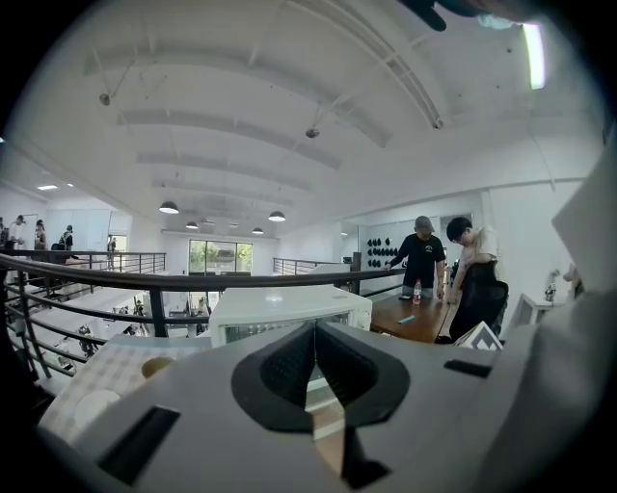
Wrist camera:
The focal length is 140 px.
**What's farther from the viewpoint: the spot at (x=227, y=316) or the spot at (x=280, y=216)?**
The spot at (x=280, y=216).

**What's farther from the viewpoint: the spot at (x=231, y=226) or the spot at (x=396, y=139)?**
The spot at (x=231, y=226).

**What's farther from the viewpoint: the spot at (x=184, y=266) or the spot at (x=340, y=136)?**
The spot at (x=184, y=266).

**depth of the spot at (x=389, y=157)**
Approximately 8.2 ft.

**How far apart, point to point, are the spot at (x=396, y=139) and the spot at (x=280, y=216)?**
Approximately 11.4 ft.

